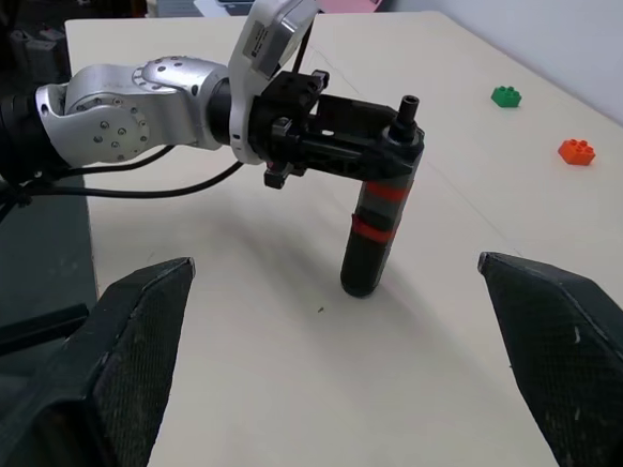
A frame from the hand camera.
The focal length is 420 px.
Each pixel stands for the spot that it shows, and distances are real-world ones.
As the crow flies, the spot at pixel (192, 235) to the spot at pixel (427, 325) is 0.215 metres.
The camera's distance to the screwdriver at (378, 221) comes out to 0.283 metres.
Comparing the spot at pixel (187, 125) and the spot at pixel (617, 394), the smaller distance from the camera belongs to the spot at pixel (617, 394).
